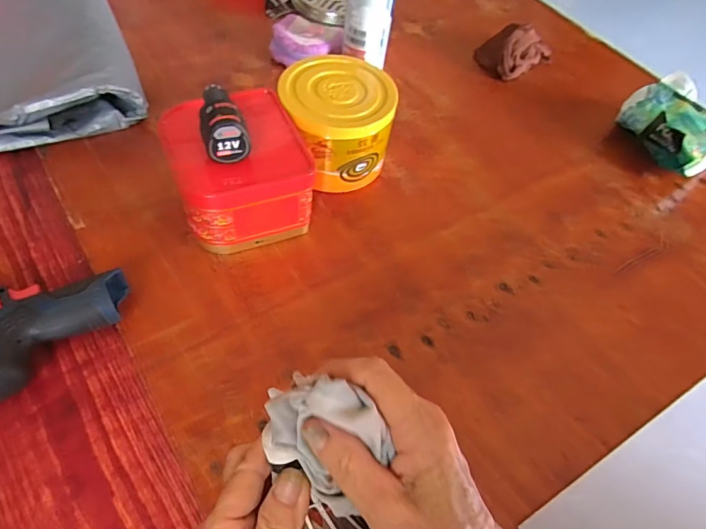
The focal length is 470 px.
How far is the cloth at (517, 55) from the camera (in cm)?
73.8
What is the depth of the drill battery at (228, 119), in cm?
46.1
